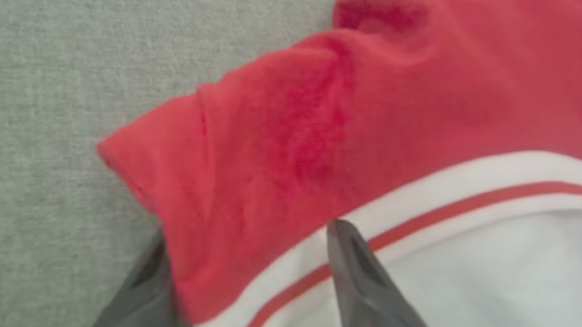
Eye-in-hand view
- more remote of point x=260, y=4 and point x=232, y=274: point x=260, y=4
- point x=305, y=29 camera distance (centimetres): 18.2
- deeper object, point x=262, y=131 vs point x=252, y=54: point x=252, y=54
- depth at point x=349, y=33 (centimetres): 13.0
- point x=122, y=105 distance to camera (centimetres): 11.9
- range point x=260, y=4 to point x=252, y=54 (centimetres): 3.6
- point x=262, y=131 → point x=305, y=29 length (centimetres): 8.6
